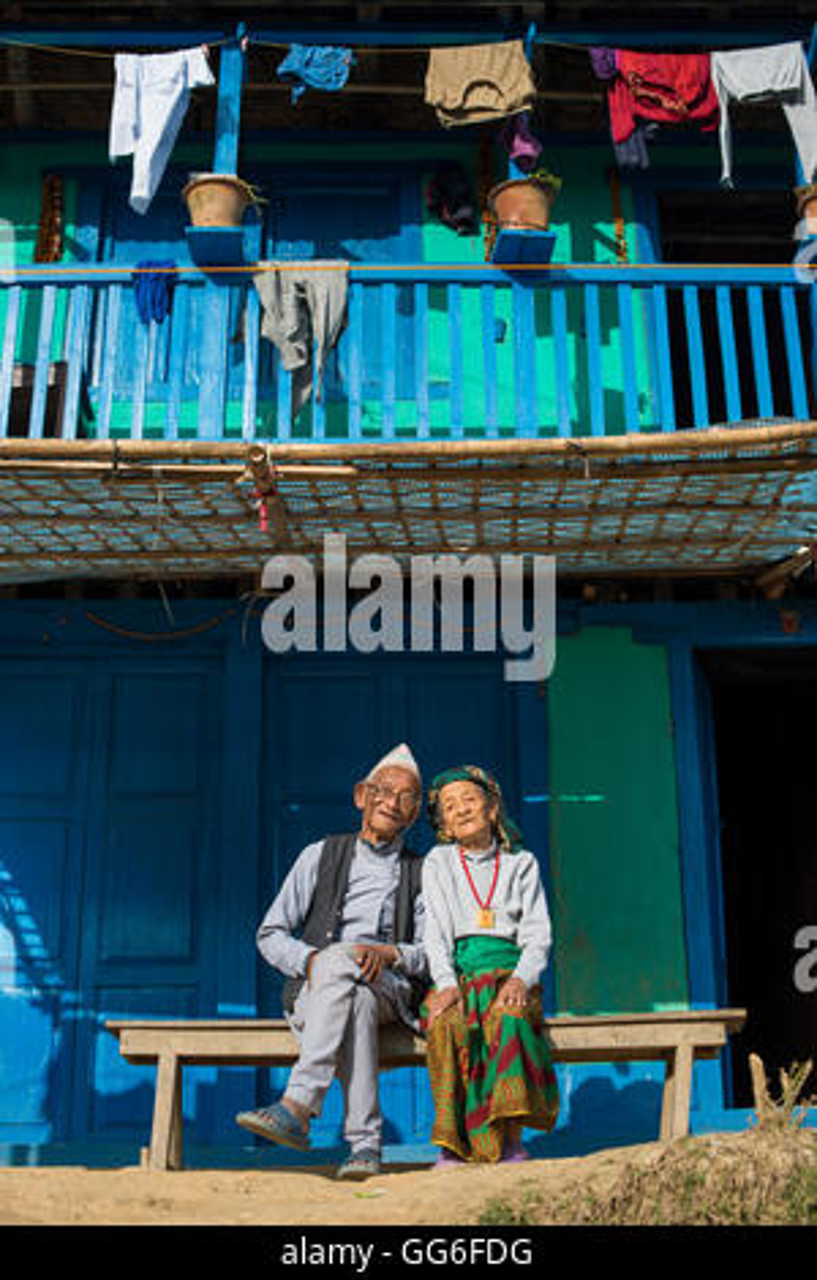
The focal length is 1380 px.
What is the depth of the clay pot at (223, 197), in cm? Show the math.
Endpoints: (184, 200), (254, 200)
True size ≈ 37.4 cm
Size in pixels = 254 − 184 = 70 px
Depth = focal length × true size / size in pixels = 1380 × 37.4 / 70 = 737.3 cm
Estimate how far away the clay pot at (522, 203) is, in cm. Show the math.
Endpoints: (488, 202), (554, 202)
True size ≈ 35.3 cm
Size in pixels = 554 − 488 = 66 px
Depth = focal length × true size / size in pixels = 1380 × 35.3 / 66 = 738.1 cm
